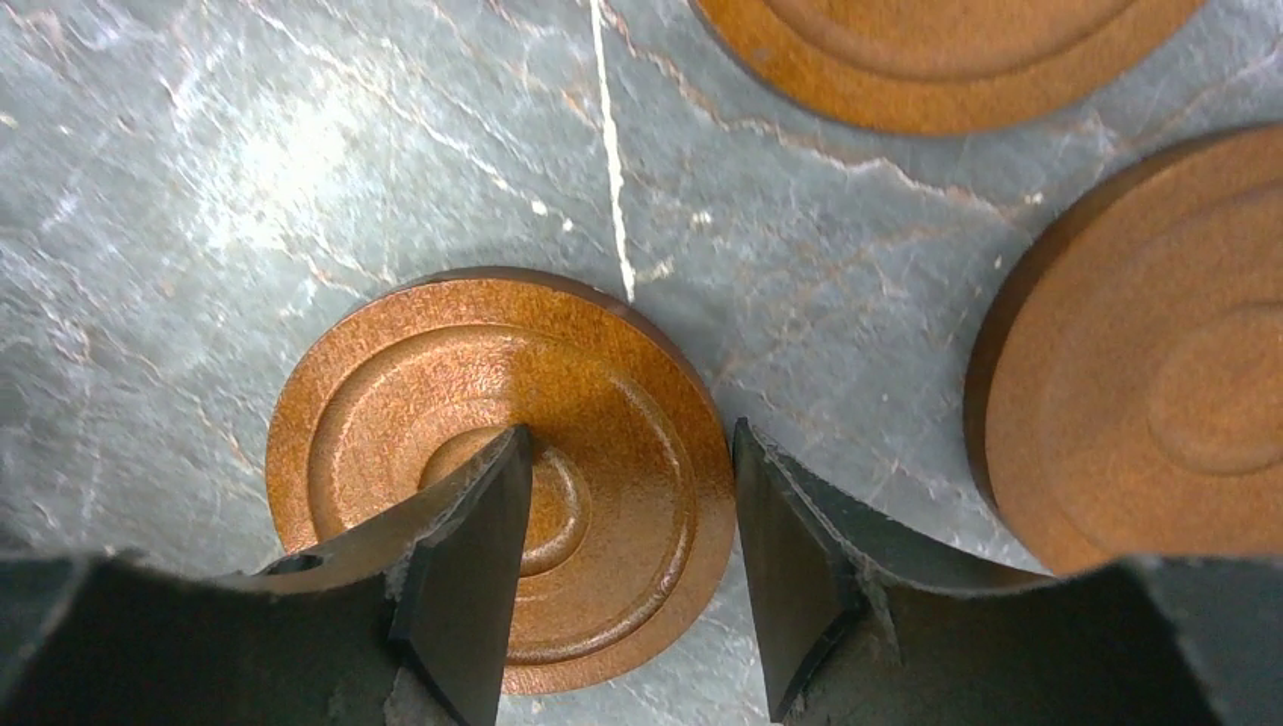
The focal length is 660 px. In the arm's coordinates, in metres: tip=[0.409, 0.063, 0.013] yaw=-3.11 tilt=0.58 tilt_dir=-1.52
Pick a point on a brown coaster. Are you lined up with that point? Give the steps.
Brown coaster: at (492, 348)
Spot straight below the gripper: (631, 438)
Offset right in the image ≈ -0.029 m
Offset up in the image ≈ 0.022 m
Image right, in the arm's axes = (cos(yaw), sin(yaw)) = (cos(-3.11), sin(-3.11)) = (-1.000, -0.032)
Image up, in the arm's axes = (-sin(yaw), cos(yaw)) = (0.032, -1.000)
Move = offset right * image right + offset up * image up = -0.029 * (-1.000, -0.032) + 0.022 * (0.032, -1.000) = (0.030, -0.021) m
Target = tip + move = (0.409, 0.063) + (0.030, -0.021) = (0.439, 0.042) m
Length of the move = sqrt(0.030^2 + (-0.021)^2) = 0.037 m
Lined up (within 0.02 m)? 0.037 >= 0.02, so no
